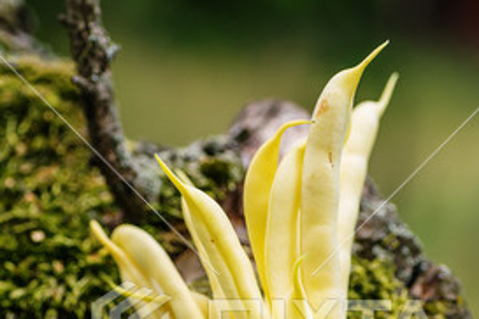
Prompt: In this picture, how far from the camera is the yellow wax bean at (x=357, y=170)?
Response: Close to 33.5 cm.

